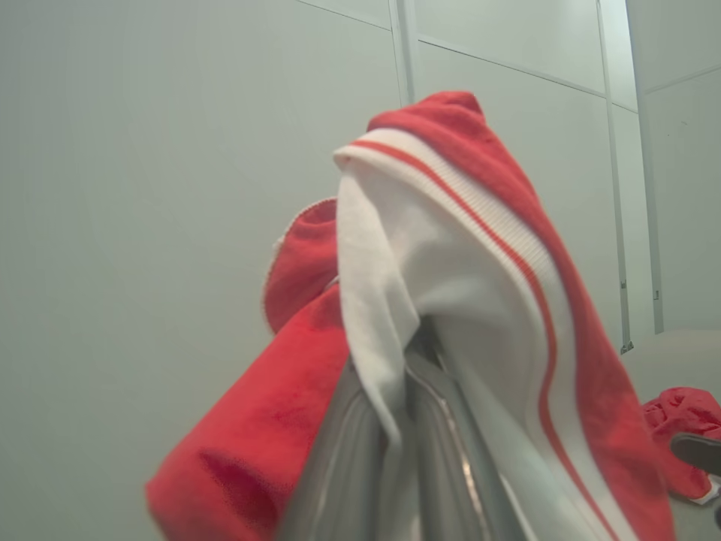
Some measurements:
please estimate depth for pixel (653, 309)
(Unit: m) Round it. Reply in plain English.
1.04 m.
Is the distance from the camera to pixel (52, 234) greater than the distance to pixel (638, 19)?
Nope
Straight-line distance, pixel (634, 249) to pixel (595, 44) in m? Round it. Reply in plain English.
That's roughly 0.66 m.
